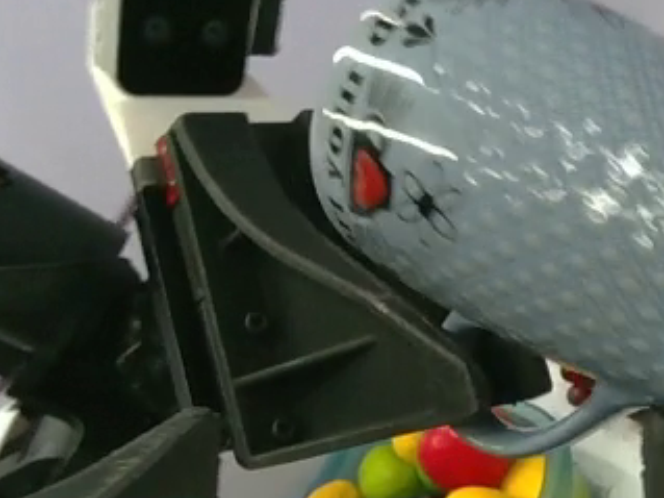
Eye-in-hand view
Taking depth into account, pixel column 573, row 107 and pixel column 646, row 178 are eighteen millimetres apart.
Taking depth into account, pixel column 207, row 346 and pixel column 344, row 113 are one hundred six millimetres apart.
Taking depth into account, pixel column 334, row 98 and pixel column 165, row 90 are one hundred twenty-one millimetres apart.
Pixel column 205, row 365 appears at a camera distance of two hundred forty millimetres.
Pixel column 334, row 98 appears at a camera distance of one hundred fifty-eight millimetres.
